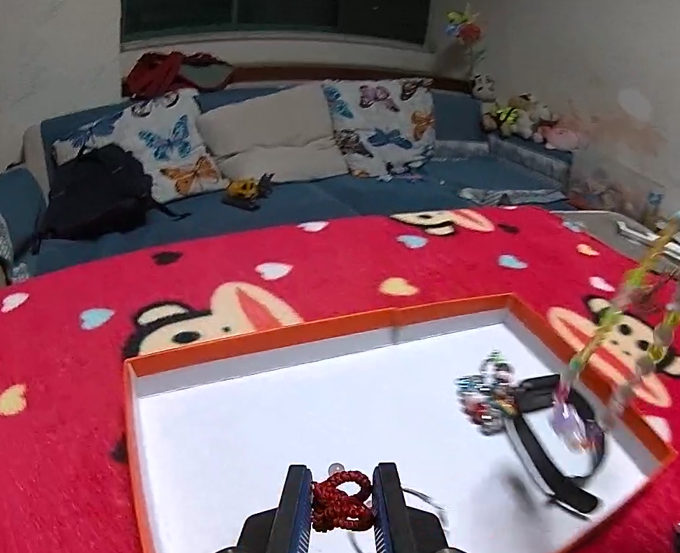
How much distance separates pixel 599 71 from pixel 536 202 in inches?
34.58

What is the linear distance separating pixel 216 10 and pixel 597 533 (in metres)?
2.76

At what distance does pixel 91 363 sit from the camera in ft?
0.90

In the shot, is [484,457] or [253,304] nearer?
[484,457]

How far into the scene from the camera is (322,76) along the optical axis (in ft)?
7.27

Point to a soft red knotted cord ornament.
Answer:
(340, 500)

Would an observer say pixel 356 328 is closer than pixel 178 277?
Yes

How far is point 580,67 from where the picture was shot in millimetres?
1839

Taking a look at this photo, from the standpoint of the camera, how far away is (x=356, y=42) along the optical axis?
8.102 ft

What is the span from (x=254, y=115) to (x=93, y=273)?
1428 millimetres

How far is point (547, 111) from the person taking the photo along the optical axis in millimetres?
2051

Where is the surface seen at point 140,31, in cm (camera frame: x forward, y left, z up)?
(196.0, 109.0, 144.5)

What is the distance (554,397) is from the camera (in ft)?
0.85

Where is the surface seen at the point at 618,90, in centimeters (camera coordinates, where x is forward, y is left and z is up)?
(168.9, -135.0, 101.6)

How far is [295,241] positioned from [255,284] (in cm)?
9.4

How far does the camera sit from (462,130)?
7.348 ft

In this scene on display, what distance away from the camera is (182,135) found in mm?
1533

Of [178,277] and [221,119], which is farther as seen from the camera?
[221,119]
